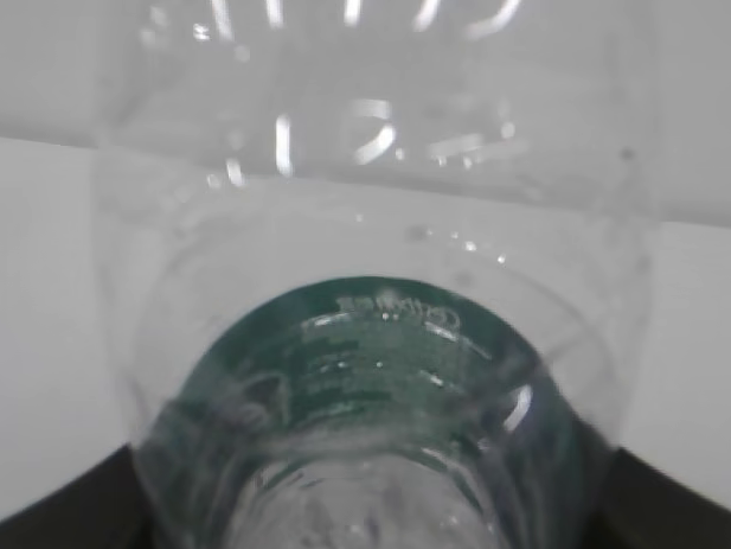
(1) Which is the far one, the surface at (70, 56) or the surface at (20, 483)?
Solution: The surface at (70, 56).
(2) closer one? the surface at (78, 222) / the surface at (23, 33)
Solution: The surface at (78, 222).
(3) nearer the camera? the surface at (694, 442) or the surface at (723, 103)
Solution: The surface at (694, 442).
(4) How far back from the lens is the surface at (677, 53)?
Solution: 299 mm.
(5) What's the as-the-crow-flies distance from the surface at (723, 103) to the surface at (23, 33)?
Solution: 428 mm.
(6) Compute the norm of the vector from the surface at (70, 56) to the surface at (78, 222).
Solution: 136 mm.
